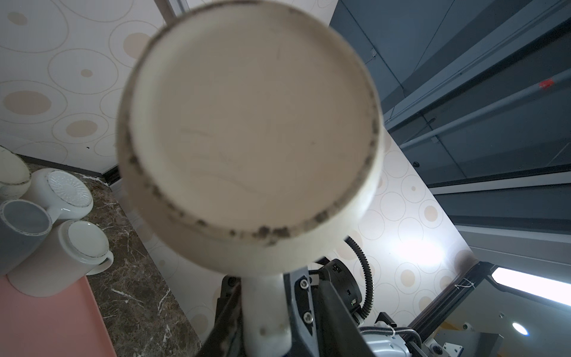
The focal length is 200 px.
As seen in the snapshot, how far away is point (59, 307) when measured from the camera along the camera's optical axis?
314mm

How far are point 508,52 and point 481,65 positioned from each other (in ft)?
0.581

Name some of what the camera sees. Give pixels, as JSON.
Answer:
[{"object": "mug", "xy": [250, 124]}]

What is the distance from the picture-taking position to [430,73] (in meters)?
2.391

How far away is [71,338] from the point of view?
305 millimetres

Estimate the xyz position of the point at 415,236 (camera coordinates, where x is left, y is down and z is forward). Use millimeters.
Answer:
(-506, 208, 761)

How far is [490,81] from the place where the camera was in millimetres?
2028

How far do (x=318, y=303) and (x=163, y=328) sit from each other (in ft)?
1.885

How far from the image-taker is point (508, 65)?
6.010 feet

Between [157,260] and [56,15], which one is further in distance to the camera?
[157,260]

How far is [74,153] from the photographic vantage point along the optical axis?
0.521 meters

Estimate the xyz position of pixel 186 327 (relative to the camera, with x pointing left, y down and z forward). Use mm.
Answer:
(270, 389, 557)

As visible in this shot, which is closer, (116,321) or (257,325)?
(257,325)

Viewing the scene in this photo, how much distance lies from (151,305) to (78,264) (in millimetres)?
250

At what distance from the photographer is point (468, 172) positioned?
265.9 cm

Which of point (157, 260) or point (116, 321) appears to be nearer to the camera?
point (116, 321)

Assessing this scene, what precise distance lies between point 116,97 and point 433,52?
296.7cm

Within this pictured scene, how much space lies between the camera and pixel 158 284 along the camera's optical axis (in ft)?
1.823
